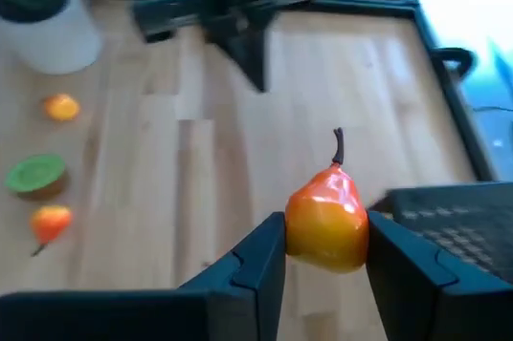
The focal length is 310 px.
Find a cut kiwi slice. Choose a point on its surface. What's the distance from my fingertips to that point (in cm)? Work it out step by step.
Where the fingertips would meet: at (329, 222), depth ≈ 10.9 cm
Cut kiwi slice: at (36, 179), depth ≈ 30.8 cm
Ahead = object depth − fingertip depth = 30.8 − 10.9 = 19.9 cm
Right of the fingertips ≈ -27.5 cm
Down from the fingertips ≈ -0.9 cm
Total distance = √(ahead² + right² + down²) = √(19.9² + (-27.5)² + (-0.9)²) = 34.0 cm
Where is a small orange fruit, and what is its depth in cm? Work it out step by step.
Position in the image: (61, 107)
Edge pixels: (61, 94), (61, 120)
Size in the image = 120 − 94 = 26 px
Physical size ≈ 3.1 cm
Depth = focal length × physical size ÷ size in the image = 310 × 3.1 ÷ 26 = 37.0 cm
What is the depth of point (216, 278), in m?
0.061
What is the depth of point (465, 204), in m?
0.260
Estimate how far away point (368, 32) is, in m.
0.541
